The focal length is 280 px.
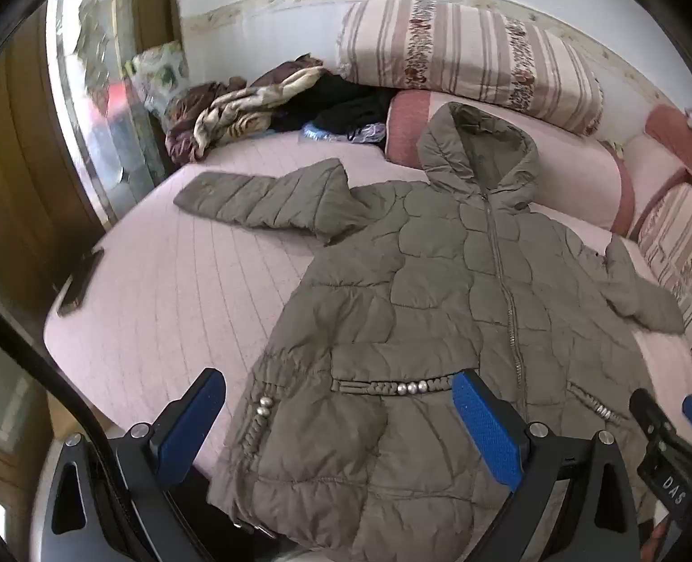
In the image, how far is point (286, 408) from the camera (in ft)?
0.681

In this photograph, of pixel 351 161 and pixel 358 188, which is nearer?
pixel 358 188

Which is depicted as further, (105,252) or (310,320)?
(105,252)

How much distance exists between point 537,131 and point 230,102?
2.826ft

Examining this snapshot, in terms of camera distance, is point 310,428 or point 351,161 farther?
point 351,161

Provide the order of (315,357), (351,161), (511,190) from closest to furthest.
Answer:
(315,357) < (511,190) < (351,161)

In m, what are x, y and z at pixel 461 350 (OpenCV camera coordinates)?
(0.112, 0.067, 0.245)

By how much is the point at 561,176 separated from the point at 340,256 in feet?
2.175

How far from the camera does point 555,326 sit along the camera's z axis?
272 millimetres

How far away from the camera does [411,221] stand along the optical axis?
41.5 centimetres

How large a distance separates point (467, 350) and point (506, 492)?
14.5 centimetres

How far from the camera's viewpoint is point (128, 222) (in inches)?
18.93

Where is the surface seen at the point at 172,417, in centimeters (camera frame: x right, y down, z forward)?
(-5.5, 4.3, 6.7)

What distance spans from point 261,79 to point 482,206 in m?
0.824

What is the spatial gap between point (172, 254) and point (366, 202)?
34.0cm

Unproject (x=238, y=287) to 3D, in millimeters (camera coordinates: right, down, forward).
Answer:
(-140, 8, 343)

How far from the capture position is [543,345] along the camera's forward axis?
253mm

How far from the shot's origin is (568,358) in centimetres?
23.5

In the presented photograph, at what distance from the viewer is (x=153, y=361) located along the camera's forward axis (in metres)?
0.261

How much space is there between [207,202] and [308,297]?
0.343 metres

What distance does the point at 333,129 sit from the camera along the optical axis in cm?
68.6

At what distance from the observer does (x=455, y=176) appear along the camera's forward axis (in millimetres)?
474

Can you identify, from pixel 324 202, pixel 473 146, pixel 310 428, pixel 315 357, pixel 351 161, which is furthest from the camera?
pixel 351 161
